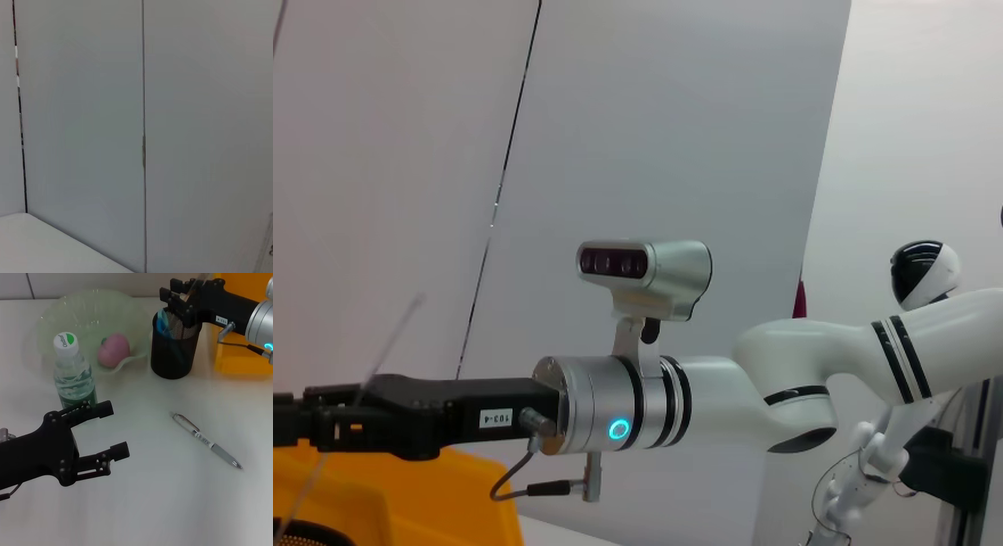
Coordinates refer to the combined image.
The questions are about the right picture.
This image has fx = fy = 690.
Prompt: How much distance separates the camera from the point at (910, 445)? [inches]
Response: It's about 76.9 in away.

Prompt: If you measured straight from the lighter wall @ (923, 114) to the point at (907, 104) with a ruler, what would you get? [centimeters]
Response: Around 6.4 cm.

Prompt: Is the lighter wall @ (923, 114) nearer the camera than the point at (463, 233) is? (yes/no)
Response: No

